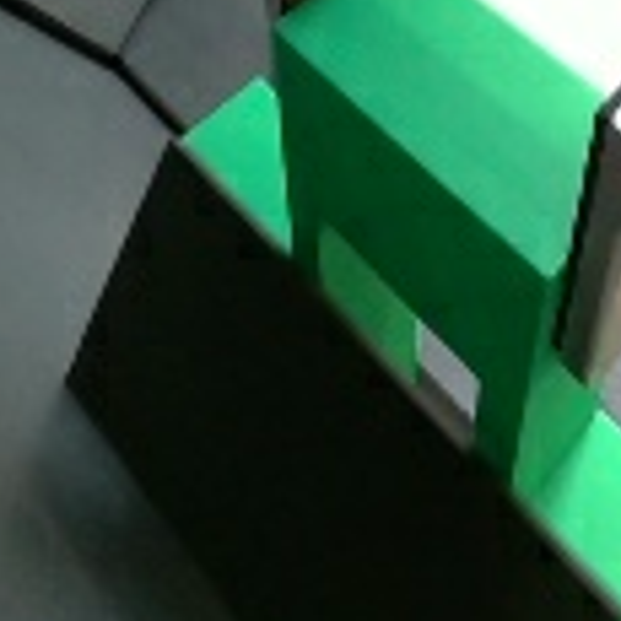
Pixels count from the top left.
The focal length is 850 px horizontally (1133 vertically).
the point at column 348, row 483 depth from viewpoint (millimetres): 157
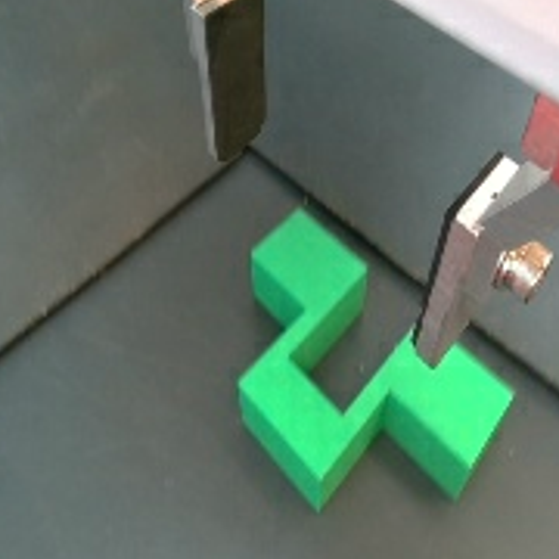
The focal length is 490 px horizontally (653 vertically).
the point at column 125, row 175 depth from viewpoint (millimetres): 353
